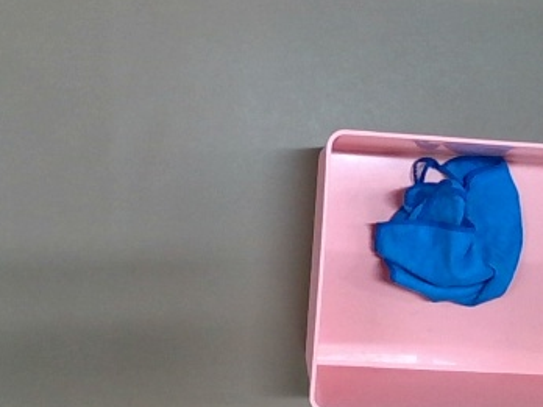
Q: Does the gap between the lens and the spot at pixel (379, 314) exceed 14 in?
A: Yes
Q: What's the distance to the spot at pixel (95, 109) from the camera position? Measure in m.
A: Roughly 0.587 m from the viewpoint.
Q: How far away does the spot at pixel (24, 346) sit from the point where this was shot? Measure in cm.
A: 59.6 cm or so.
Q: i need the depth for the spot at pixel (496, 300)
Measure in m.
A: I'd say 0.629 m.
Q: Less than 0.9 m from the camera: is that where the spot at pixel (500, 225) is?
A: Yes
